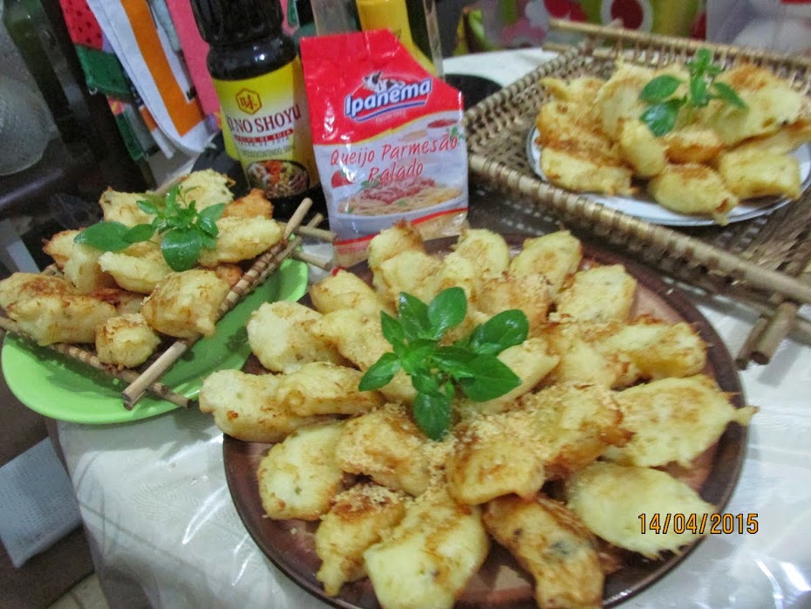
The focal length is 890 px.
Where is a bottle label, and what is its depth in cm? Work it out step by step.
Location: (271, 129)
Edge pixels: (255, 77), (290, 195)
Apparent size = sqrt((290 - 255)^2 + (195 - 77)^2) = 123 px
True size ≈ 8.0 cm
Depth = focal length * true size / apparent size = 890 * 8.0 / 123 = 57.9 cm
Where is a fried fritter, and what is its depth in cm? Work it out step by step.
Location: (673, 420)
Edge pixels: (605, 451), (753, 407)
Apparent size = sqrt((753 - 605)^2 + (451 - 407)^2) = 154 px
True size ≈ 6.7 cm
Depth = focal length * true size / apparent size = 890 * 6.7 / 154 = 38.7 cm
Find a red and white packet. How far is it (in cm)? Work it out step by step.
Location: (383, 140)
Edge pixels: (348, 33), (423, 237)
Apparent size = sqrt((423 - 348)^2 + (237 - 33)^2) = 217 px
True size ≈ 13.5 cm
Depth = focal length * true size / apparent size = 890 * 13.5 / 217 = 55.4 cm
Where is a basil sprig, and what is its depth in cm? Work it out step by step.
Location: (445, 360)
Edge pixels: (366, 371), (525, 338)
Apparent size = sqrt((525 - 366)^2 + (371 - 338)^2) = 162 px
True size ≈ 7.2 cm
Depth = focal length * true size / apparent size = 890 * 7.2 / 162 = 39.6 cm
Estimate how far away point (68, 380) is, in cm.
49.9
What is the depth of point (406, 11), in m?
0.592
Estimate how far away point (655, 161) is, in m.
0.528
